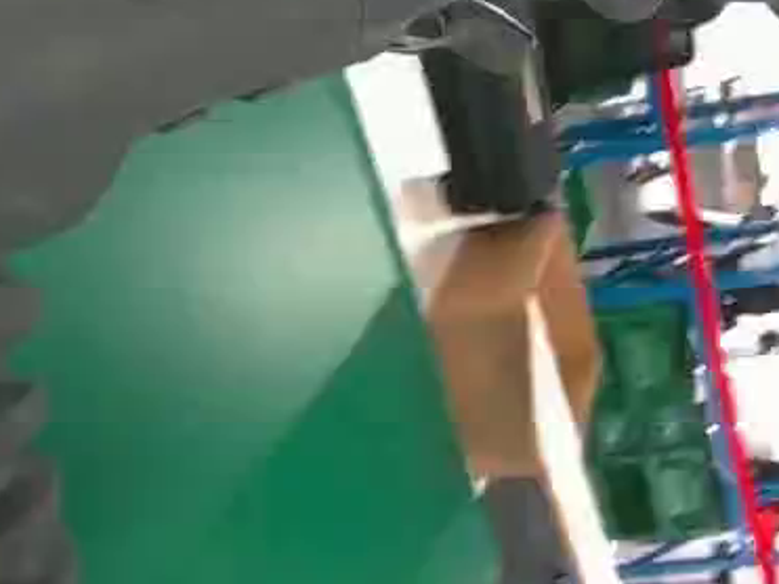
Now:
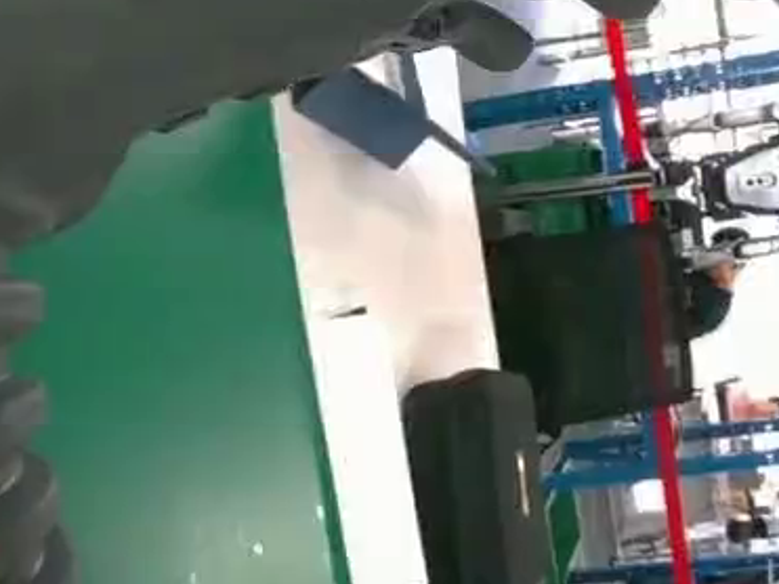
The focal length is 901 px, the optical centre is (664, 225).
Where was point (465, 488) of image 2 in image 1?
[472, 92]
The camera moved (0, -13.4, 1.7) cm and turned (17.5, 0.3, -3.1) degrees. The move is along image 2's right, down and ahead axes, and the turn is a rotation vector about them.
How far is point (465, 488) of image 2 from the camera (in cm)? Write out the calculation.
Match in image 1: (472, 92)
Lens distortion: small
Corrected for the turn = (472, 92) rotated by (-17.5, -0.3, 3.1) degrees = (467, 359)
Disparity in y = 359 - 488 = -129 px
Pixels from centre = 359 - 225 = 134 px
Depth = (focal length * move down - pixels from centre * move ahead) / disparity = (901 * (-13.4) - 134 * 1.7) / (-129) = (-12073.4 - 227.8) / (-129) = -12301.2 / (-129) = 95.4 cm
